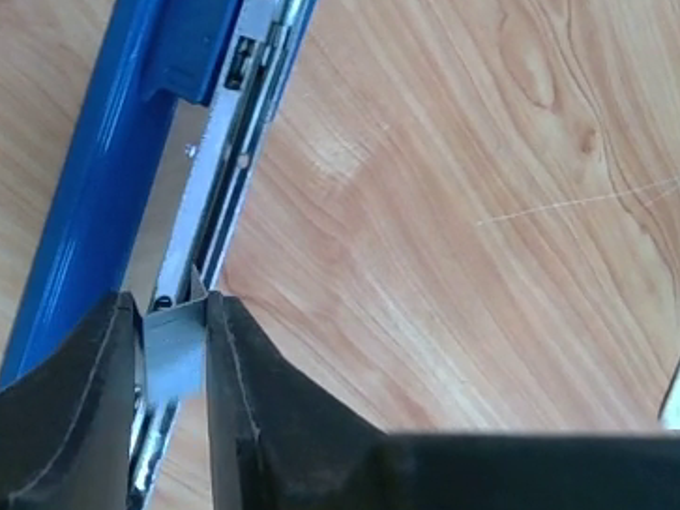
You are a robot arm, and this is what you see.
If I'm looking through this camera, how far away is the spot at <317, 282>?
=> I'd estimate 242 millimetres.
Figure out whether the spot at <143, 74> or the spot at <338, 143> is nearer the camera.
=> The spot at <143, 74>, it seems.
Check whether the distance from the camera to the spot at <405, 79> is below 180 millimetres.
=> no
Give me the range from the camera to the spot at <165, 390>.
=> Around 166 millimetres.
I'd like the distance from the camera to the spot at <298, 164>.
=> Somewhere near 217 millimetres.
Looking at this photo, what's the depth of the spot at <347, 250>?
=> 245 millimetres from the camera.
